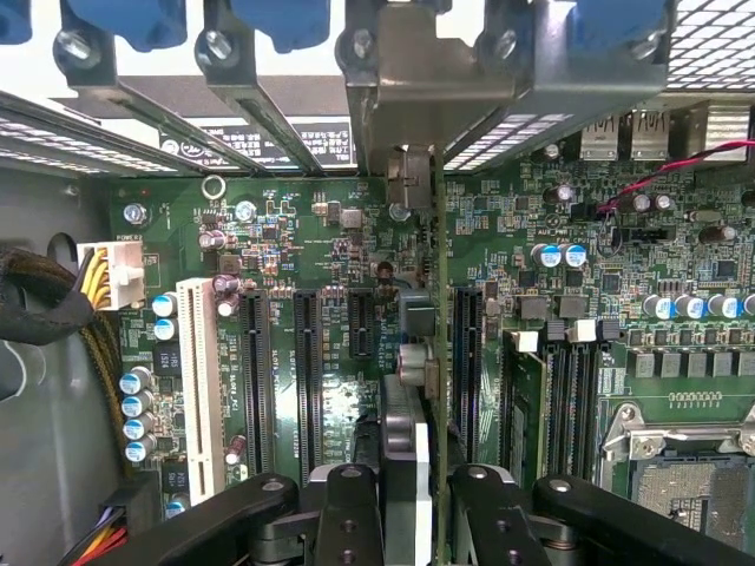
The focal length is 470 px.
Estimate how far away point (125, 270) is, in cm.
16.0
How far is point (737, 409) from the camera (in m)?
0.189
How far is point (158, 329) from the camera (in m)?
0.172
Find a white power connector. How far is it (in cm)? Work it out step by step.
Pixel: (124, 256)
Edge pixels: (109, 242), (114, 309)
Size in the image = √((114 − 109)² + (309 − 242)²) = 67 px
Actual size ≈ 2.3 cm
Depth = focal length × actual size ÷ size in the image = 470 × 2.3 ÷ 67 = 16.1 cm
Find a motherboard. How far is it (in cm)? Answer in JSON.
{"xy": [602, 329], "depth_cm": 16.6}
